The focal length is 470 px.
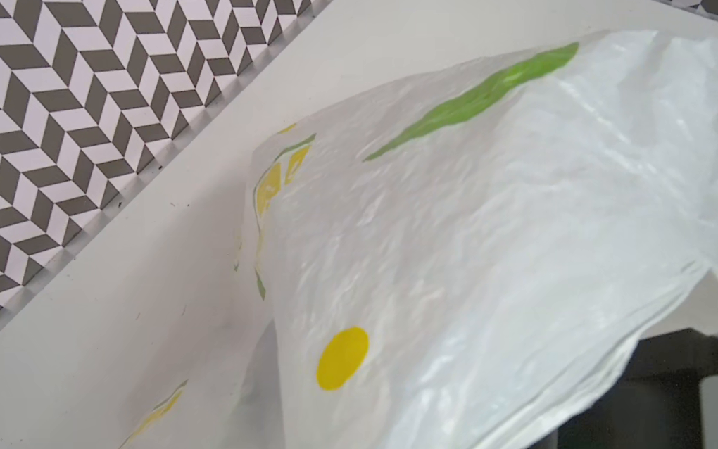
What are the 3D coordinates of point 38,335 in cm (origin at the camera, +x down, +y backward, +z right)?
(9.0, -37.8, -27.5)

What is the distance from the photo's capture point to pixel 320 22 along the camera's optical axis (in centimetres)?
53.7

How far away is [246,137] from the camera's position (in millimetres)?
464

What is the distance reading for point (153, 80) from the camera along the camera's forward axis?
0.46 meters

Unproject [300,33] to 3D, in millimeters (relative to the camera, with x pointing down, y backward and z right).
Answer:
(-185, -531, -62)

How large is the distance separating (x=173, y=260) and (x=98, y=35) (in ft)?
0.60

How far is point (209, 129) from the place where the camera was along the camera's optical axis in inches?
18.75

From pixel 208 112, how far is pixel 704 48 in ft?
1.46

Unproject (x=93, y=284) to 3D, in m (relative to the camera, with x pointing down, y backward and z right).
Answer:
(0.052, -0.398, -0.233)

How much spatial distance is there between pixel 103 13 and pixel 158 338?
254mm

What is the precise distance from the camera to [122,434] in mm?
325

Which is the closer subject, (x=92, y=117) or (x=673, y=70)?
(x=673, y=70)

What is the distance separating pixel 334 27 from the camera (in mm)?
531

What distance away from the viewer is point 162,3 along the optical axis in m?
0.44

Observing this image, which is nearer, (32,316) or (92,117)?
(32,316)

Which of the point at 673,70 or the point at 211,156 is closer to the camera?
the point at 673,70

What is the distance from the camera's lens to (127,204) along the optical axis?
0.44m

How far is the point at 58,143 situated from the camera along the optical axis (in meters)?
0.41

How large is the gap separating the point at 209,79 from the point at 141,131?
0.294ft

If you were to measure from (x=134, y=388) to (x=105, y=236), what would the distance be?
147 millimetres

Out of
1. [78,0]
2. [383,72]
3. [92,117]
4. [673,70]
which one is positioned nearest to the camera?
[673,70]

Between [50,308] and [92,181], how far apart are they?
12.1 centimetres

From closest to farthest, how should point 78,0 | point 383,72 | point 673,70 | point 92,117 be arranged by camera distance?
point 673,70, point 78,0, point 92,117, point 383,72
